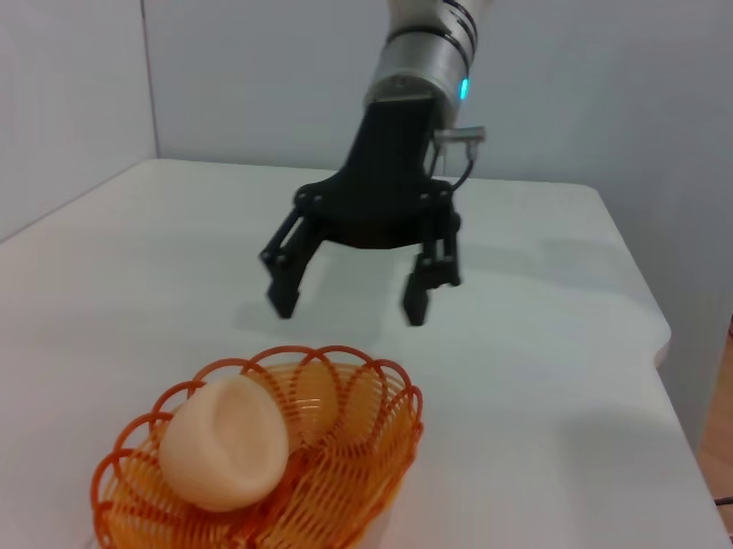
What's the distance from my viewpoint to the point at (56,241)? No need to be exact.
66 cm.

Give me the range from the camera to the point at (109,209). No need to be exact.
75 cm.

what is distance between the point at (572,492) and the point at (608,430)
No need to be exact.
7 cm.

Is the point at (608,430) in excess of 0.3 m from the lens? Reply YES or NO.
YES.

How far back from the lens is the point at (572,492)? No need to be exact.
37 cm.

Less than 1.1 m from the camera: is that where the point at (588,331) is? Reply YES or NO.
YES.

